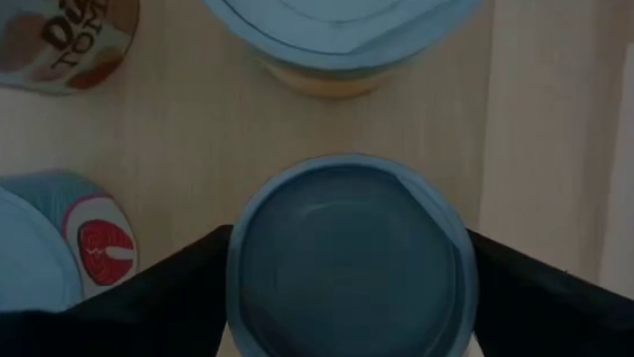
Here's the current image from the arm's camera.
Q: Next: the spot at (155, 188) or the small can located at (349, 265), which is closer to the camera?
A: the small can located at (349, 265)
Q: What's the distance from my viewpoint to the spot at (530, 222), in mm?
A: approx. 172 millimetres
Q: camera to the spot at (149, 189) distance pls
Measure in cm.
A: approx. 15.9 centimetres
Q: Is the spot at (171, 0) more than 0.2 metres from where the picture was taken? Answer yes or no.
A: no
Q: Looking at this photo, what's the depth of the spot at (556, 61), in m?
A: approx. 0.165 metres
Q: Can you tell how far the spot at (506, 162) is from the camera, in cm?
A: approx. 16.9 centimetres
